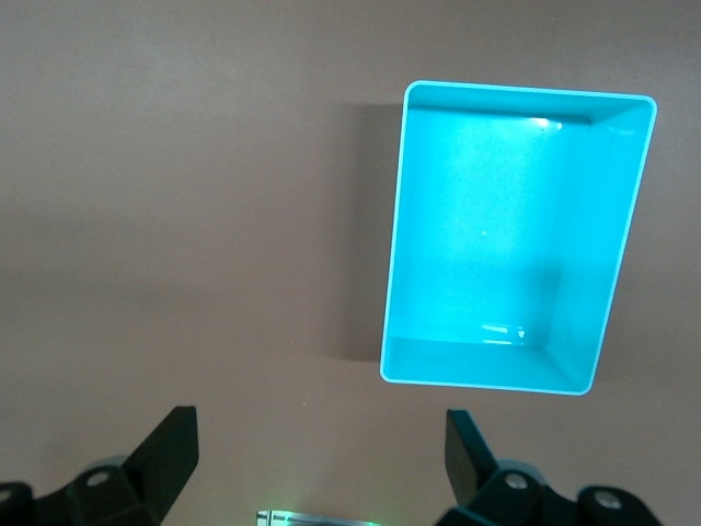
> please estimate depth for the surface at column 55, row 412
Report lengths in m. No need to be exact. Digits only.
0.62
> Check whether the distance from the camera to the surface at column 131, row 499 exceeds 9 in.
No.
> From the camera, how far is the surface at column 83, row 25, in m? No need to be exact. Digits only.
0.49
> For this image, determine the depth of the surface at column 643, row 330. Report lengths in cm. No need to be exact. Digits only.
56
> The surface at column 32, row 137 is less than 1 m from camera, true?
Yes.
